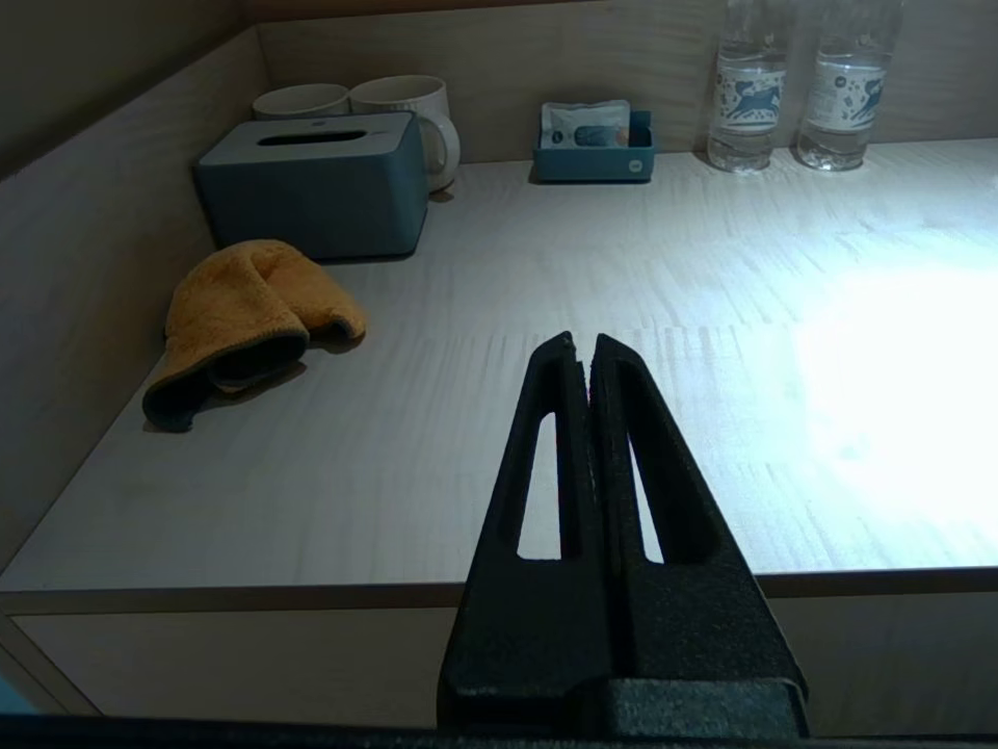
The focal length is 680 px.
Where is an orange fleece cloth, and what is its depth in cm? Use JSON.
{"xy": [259, 298], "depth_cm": 43.5}
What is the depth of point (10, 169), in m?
0.353
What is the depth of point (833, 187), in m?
0.628
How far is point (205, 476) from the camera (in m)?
0.381
